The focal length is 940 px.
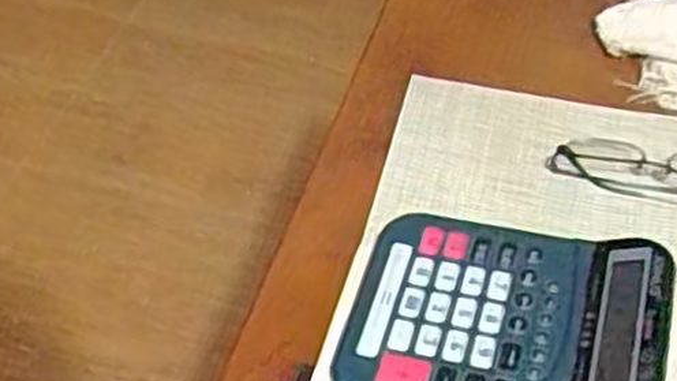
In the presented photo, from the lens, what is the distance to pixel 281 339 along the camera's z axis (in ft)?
1.827

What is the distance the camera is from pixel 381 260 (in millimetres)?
577

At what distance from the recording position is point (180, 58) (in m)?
1.775

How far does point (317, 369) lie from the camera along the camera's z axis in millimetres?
537

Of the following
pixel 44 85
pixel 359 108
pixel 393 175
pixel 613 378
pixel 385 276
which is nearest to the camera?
pixel 613 378

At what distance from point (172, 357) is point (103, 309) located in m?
0.138

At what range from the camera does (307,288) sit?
22.88 inches

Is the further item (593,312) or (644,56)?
(644,56)

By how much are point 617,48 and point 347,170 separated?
0.740ft

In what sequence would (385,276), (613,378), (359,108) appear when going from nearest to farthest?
1. (613,378)
2. (385,276)
3. (359,108)

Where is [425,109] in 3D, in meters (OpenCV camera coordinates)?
(0.063, -0.058, 0.673)

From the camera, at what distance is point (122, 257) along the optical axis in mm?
1491

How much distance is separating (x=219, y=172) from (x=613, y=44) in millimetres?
997

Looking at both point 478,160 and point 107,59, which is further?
point 107,59

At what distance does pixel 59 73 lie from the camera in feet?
5.650

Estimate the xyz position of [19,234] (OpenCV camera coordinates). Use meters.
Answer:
(-0.493, 0.067, 1.518)

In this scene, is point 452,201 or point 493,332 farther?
point 452,201

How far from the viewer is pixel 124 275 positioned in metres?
1.472

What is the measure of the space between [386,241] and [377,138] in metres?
0.099

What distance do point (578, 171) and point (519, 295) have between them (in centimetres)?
12.1

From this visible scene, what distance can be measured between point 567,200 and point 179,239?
990 mm

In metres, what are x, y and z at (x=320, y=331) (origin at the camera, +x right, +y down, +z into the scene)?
(-0.010, 0.083, 0.565)

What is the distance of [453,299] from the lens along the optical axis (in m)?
0.549
